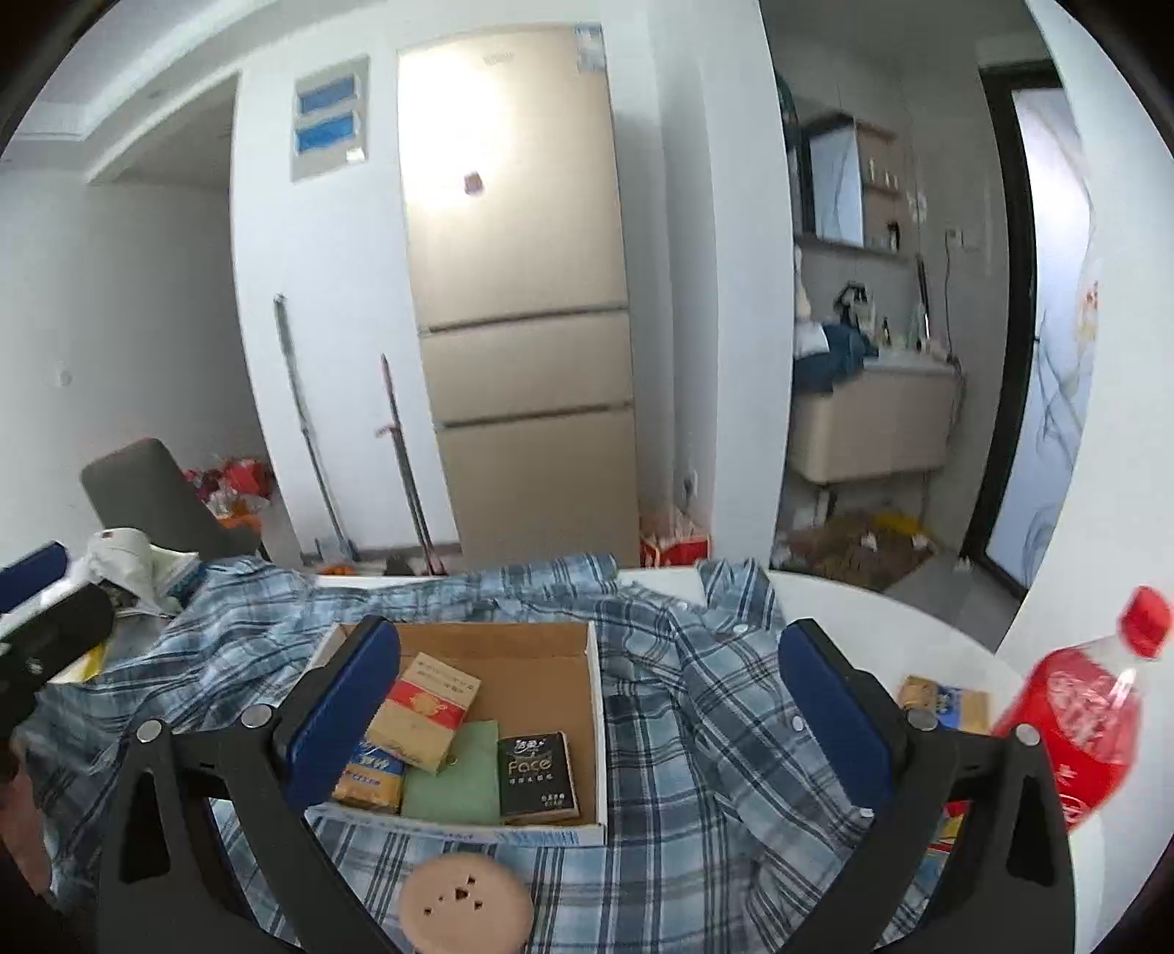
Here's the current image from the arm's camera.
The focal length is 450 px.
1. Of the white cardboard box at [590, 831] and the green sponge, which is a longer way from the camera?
green sponge
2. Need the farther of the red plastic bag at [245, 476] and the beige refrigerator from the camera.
red plastic bag
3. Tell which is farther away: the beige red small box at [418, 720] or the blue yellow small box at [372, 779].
beige red small box
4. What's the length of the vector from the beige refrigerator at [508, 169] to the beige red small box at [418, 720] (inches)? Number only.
42.4
